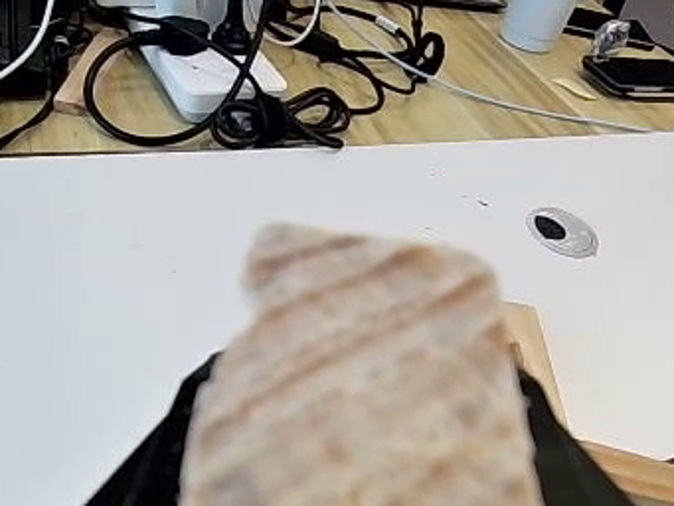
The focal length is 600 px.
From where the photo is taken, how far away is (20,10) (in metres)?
0.472

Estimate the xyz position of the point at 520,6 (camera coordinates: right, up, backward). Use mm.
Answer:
(212, 278, -725)

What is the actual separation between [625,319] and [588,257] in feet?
0.188

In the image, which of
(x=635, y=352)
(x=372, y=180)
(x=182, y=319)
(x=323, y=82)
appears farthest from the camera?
(x=323, y=82)

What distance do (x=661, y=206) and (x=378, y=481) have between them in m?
0.525

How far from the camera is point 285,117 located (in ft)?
1.478

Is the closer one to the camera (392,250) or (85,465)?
(392,250)

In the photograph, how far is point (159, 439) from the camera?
2.64 inches

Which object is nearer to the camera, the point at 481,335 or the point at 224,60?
the point at 481,335

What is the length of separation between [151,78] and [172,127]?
0.061 metres

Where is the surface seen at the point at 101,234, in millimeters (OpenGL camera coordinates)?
(-128, 9, -339)

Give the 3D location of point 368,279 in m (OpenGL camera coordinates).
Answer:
(0.004, -0.004, -0.078)

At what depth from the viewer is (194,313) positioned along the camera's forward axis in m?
0.312

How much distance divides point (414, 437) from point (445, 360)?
1.1cm

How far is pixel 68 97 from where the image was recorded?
0.433m

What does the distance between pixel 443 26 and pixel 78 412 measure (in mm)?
581

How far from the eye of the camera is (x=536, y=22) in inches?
28.17

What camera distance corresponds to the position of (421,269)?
3.18 inches

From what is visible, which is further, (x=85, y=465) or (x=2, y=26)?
(x=2, y=26)

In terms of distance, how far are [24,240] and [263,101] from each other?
0.639 feet

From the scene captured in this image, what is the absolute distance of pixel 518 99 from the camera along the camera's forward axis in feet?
1.994

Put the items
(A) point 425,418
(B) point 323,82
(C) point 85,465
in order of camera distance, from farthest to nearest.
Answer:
(B) point 323,82 > (C) point 85,465 > (A) point 425,418

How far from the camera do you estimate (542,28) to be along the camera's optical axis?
71.7cm
